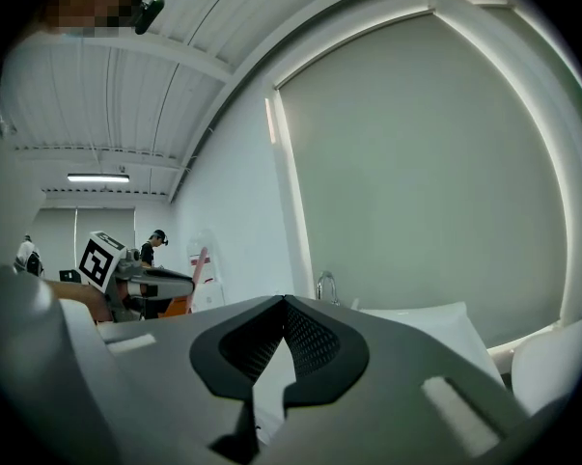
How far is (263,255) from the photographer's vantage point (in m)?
0.916

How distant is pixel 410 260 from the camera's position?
55.5 cm

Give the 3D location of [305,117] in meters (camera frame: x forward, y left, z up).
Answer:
(0.849, -0.105, 0.797)

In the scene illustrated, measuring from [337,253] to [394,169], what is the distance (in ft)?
1.687

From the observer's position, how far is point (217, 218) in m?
1.342

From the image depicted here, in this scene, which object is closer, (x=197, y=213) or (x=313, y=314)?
(x=313, y=314)

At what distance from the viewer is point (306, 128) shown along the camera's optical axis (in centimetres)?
85.5

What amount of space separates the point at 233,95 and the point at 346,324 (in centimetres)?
201.4

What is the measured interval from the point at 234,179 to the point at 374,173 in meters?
1.024

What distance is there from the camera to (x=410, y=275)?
554 millimetres

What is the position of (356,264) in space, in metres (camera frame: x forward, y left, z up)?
(0.718, -0.340, -0.169)

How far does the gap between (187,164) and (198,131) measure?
0.853 metres

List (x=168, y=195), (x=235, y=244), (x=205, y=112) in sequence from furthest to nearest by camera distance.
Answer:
1. (x=168, y=195)
2. (x=205, y=112)
3. (x=235, y=244)

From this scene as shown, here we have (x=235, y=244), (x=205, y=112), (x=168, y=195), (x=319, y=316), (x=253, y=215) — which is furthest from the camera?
(x=168, y=195)

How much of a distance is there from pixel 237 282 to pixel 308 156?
109.1 centimetres

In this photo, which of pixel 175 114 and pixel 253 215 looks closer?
pixel 253 215

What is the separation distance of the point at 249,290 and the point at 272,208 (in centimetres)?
64.7

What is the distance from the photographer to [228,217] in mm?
1195

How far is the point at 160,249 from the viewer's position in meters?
2.905

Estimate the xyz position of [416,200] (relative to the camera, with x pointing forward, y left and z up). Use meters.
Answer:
(0.529, -0.558, 0.139)

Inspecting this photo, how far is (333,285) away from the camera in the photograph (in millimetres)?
554

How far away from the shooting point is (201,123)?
1318 millimetres

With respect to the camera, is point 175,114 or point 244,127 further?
point 175,114
